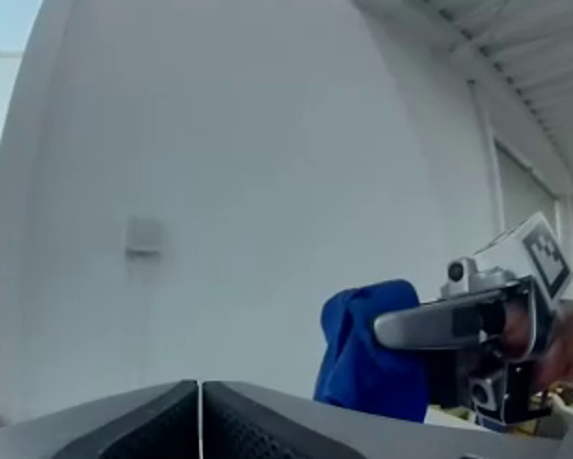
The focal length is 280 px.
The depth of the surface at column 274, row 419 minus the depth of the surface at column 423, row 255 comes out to -108.4 centimetres.
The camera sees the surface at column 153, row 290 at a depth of 60.4 centimetres.
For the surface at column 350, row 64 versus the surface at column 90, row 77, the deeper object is the surface at column 350, row 64.
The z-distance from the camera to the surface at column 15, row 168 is 43.4 centimetres.
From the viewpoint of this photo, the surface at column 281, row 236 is 80.8 centimetres away.
